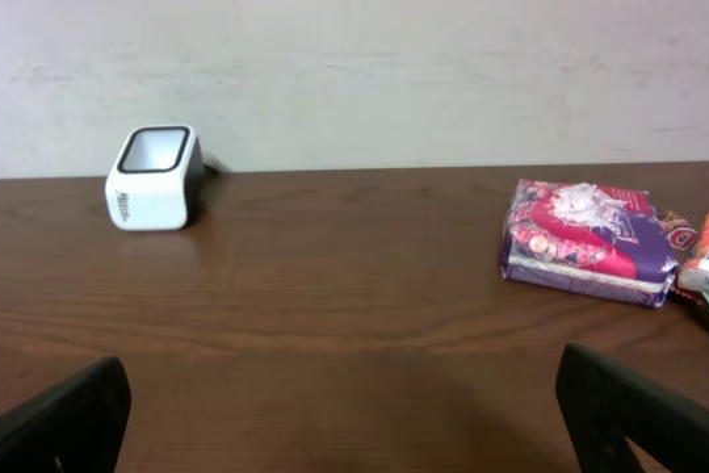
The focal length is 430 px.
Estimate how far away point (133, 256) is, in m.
0.441
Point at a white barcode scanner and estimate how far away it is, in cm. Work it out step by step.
Pixel: (151, 188)
Opposite edges: (108, 177), (201, 177)
Size in pixels = 201 − 108 = 93 px
True size ≈ 9.9 cm
Depth = focal length × true size ÷ size in pixels = 430 × 9.9 ÷ 93 = 45.8 cm
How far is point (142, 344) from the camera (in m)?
0.334
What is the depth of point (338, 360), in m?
0.313
